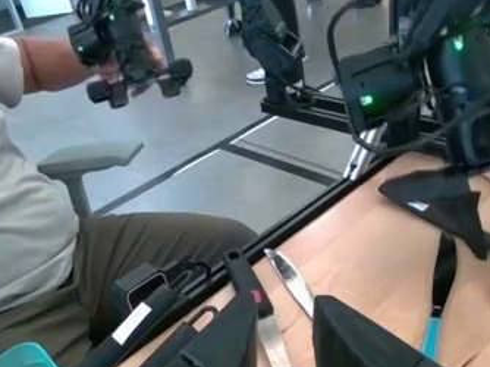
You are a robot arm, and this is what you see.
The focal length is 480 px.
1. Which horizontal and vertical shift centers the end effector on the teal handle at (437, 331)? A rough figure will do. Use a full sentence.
In its own frame, the gripper should go toward the teal handle at (437, 331) by 154 millimeters right and 162 millimeters down.
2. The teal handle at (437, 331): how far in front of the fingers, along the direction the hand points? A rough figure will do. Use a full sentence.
The fingertips would draw even with the teal handle at (437, 331) after a forward move of 255 millimeters.
